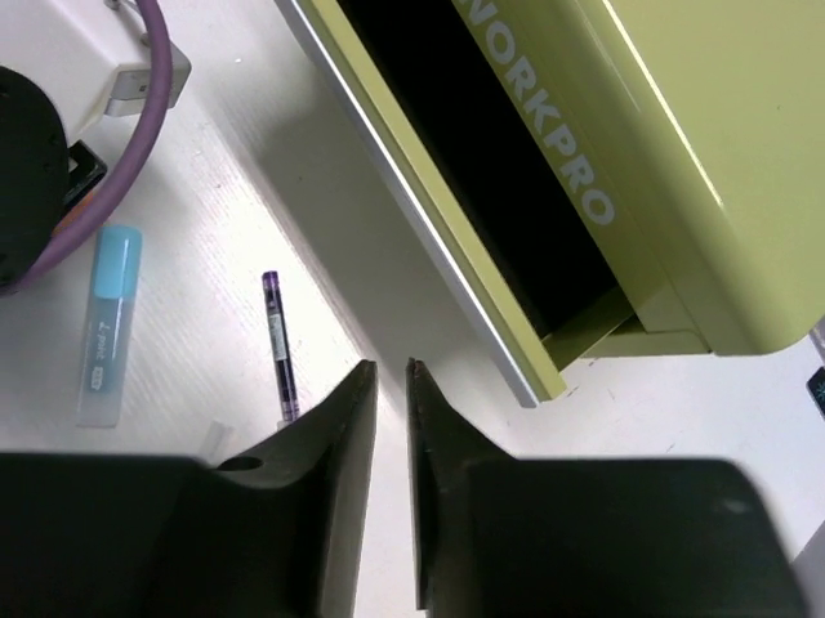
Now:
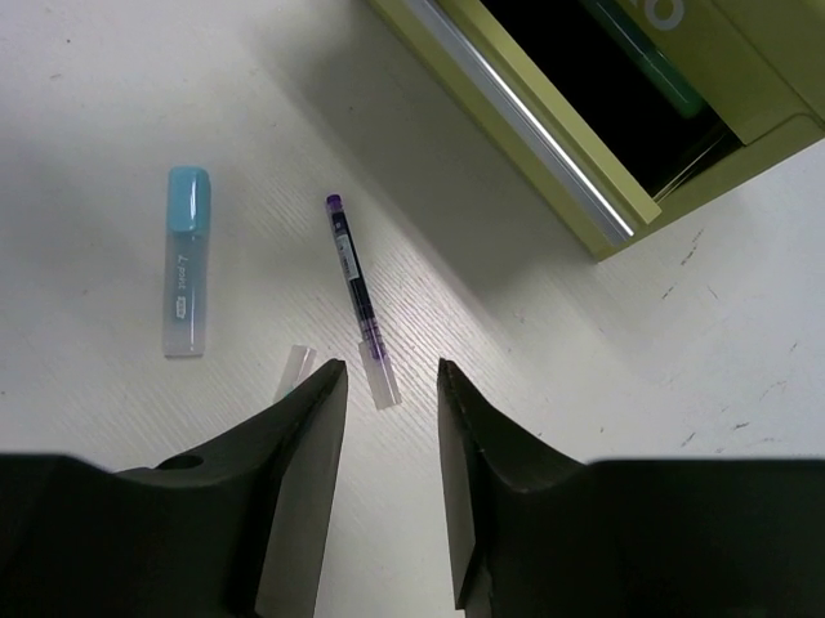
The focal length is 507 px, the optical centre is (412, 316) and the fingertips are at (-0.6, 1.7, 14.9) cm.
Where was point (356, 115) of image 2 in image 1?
[304, 185]
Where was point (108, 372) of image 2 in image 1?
[10, 439]
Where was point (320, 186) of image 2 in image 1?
[258, 257]
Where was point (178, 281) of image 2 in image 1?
[97, 350]
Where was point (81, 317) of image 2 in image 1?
out of view
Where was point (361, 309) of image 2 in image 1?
[285, 391]
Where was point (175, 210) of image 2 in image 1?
[102, 275]
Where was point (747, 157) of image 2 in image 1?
[647, 341]
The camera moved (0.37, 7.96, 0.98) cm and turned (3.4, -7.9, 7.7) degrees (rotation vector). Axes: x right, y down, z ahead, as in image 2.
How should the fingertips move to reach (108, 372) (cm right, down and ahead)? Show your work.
Match in image 1: (10, 439)
Lens distortion: small
Corrected for the turn = (10, 439) rotated by (-3.4, 7.9, -7.7) degrees = (127, 504)
Parallax in y = 504 − 372 = 132 px
Pixels from centre = 504 − 316 = 188 px
Depth = (focal length × move down − pixels from centre × move ahead) ÷ parallax = (507 × 7.96 − 188 × 0.98) ÷ 132 = (4035.72 − 184.24) ÷ 132 = 3851.48 ÷ 132 = 29.2 cm
Right of the camera ≈ -17.7 cm
Down from the camera ≈ 3.3 cm
Offset = (right, down, depth) − fingertips = (-17.7, 3.3, 29.2) − (-0.6, 1.7, 14.9) = (-17.1, 1.6, 14.3) cm
Would closing now pinch that exact spot? no
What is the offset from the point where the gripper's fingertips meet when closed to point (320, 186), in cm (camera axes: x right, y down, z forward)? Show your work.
Match in image 1: (258, 257)
Lens distortion: small
Corrected for the turn = (258, 257) rotated by (-3.4, 7.9, -7.7) degrees = (328, 304)
Parallax in y = 304 − 186 = 118 px
Pixels from centre = 304 − 316 = -12 px
Depth = (focal length × move down − pixels from centre × move ahead) ÷ parallax = (507 × 7.96 − (-12) × 0.98) ÷ 118 = (4035.72 − (-11.76)) ÷ 118 = 4047.48 ÷ 118 = 34.3 cm
Right of the camera = (x − centre x) × depth ÷ focal length = (320 − 412) × 34.3 ÷ 507 = -6.2 cm
Down from the camera = (y − centre y) × depth ÷ focal length = (186 − 316) × 34.3 ÷ 507 = -8.8 cm
Offset = (right, down, depth) − fingertips = (-6.2, -8.8, 34.3) − (-0.6, 1.7, 14.9) = (-5.6, -10.5, 19.4) cm
Would closing now pinch that exact spot? no
